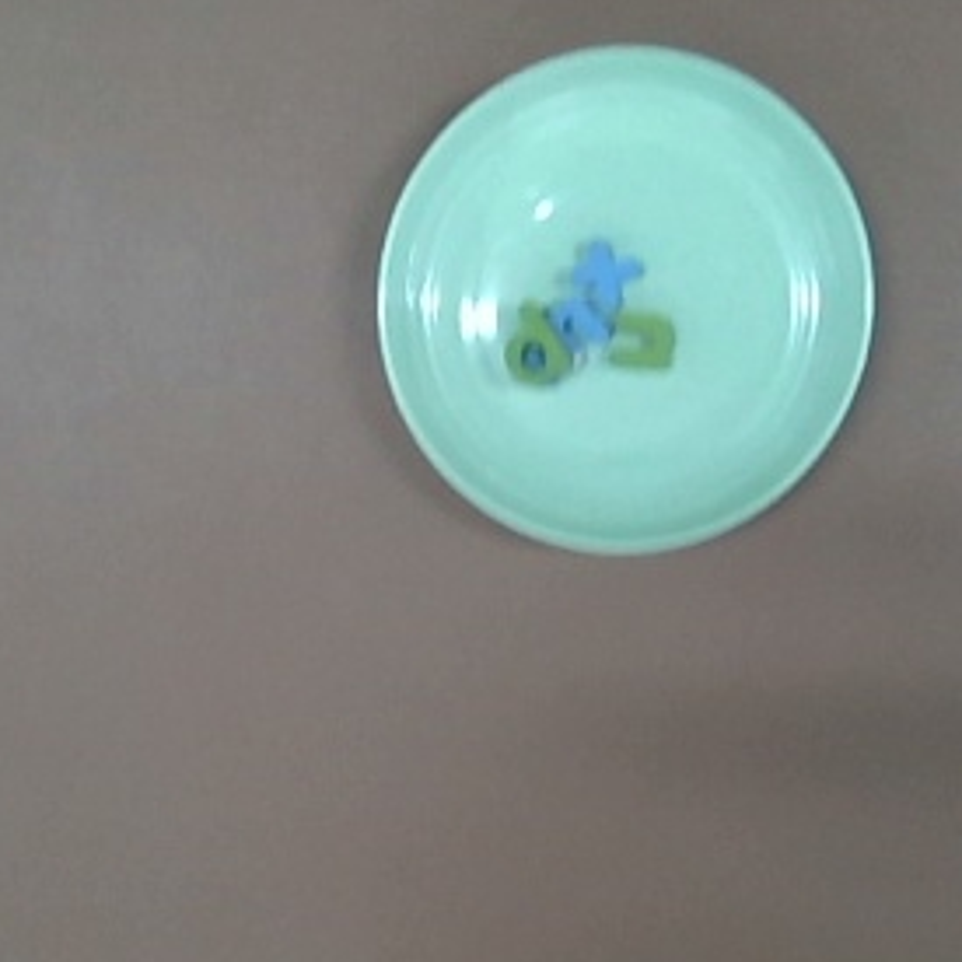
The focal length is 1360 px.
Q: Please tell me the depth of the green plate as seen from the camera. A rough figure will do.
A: 57 cm
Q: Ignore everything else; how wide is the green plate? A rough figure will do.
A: 20 cm
